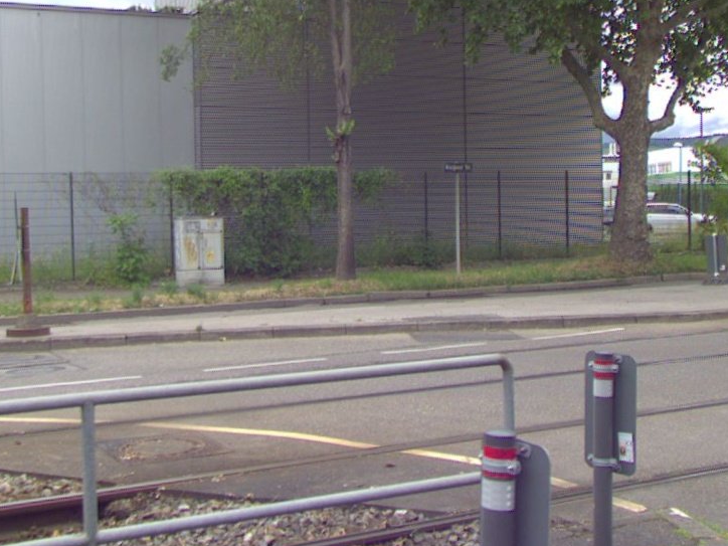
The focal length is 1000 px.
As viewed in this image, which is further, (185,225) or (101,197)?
(101,197)

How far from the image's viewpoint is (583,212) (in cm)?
3457

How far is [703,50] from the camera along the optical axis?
3284 cm

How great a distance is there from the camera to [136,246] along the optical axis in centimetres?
2390

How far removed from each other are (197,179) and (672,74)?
15104mm

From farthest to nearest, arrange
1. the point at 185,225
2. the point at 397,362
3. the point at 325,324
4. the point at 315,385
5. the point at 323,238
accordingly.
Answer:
the point at 323,238, the point at 185,225, the point at 325,324, the point at 397,362, the point at 315,385

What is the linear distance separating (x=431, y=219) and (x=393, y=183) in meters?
4.54

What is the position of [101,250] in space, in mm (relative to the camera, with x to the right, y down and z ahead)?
(-7190, -565, 26668)

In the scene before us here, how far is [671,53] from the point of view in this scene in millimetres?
30123

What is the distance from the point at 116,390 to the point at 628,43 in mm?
24631

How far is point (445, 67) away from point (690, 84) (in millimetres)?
7109

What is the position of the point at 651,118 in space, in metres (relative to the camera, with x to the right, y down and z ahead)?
(7.33, -3.86, 26.57)

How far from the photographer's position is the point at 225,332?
1349cm

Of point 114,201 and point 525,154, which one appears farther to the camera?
point 525,154

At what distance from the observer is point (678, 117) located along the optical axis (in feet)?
89.5

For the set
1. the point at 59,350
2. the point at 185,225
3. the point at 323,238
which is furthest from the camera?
the point at 323,238

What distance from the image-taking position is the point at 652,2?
26.9 meters

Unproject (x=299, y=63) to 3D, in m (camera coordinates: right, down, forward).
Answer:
(-1.70, -5.19, 25.51)

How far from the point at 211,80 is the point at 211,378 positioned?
19.4m

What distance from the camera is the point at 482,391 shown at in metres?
8.89

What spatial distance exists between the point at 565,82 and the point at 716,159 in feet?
17.5

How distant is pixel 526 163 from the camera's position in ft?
109

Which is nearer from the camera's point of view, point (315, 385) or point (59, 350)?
point (315, 385)
